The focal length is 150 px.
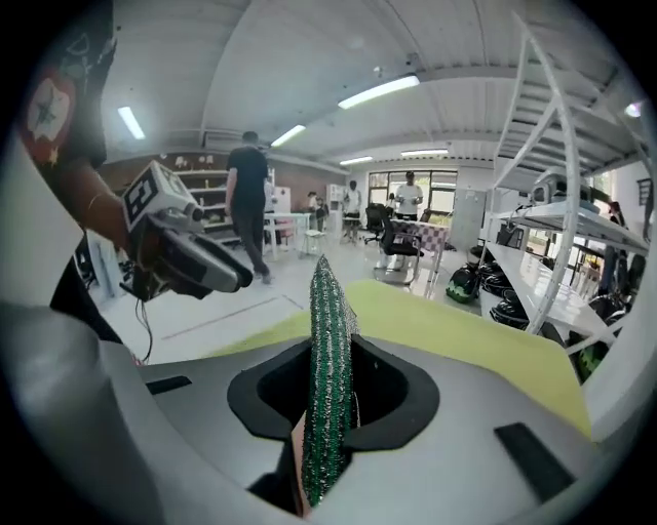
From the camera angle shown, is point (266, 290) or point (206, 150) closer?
point (266, 290)

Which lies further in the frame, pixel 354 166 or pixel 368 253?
pixel 354 166

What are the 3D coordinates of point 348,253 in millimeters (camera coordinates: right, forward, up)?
(286, 3308, 148)

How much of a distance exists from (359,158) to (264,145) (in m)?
3.00

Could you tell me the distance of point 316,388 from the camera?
0.07 meters

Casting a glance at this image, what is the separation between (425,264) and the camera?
9.186ft

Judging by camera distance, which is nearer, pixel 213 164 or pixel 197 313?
pixel 197 313

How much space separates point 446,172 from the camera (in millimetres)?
4122

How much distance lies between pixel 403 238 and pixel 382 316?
2.18 m

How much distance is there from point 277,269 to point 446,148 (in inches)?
199.46

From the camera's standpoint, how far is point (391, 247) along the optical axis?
5.934ft

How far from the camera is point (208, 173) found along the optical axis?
2.83m

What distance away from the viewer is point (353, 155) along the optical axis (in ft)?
14.65

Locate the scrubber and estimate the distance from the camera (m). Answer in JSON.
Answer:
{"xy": [332, 349], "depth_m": 0.073}

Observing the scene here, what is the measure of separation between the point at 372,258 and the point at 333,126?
3.29m

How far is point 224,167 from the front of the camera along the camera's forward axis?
308.2 centimetres

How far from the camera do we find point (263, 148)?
358.5cm

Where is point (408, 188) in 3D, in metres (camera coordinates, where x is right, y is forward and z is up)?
(1.426, 2.714, 1.425)
